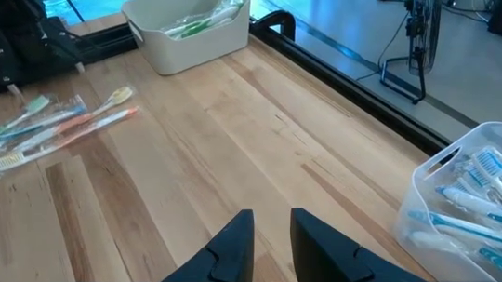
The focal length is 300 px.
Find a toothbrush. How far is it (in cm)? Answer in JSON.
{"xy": [121, 96], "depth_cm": 46.0}
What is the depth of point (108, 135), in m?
0.413
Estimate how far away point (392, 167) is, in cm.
36.0
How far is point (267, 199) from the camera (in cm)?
33.7
